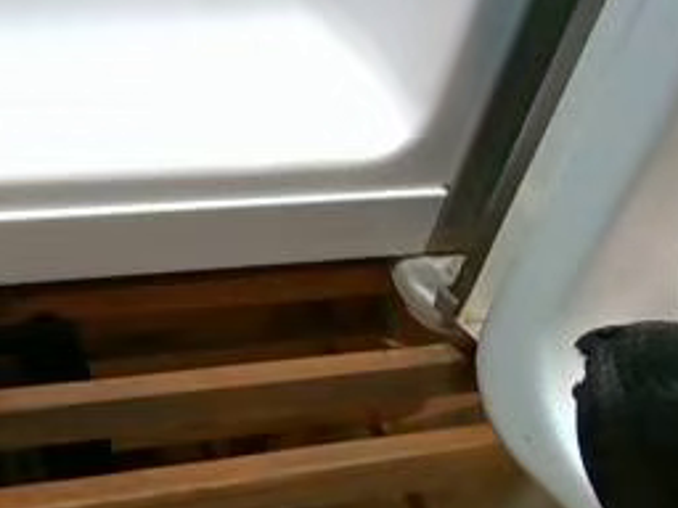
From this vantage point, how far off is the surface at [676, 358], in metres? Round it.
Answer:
0.09 m, roughly.
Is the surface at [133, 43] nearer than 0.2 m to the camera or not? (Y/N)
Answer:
N
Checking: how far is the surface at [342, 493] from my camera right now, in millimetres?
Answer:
I'd estimate 268 mm.
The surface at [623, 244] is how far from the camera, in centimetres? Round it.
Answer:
20 cm, roughly.
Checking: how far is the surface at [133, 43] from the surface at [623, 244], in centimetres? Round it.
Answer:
~15 cm
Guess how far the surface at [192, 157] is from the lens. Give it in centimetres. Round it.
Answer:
I'd estimate 27 cm.
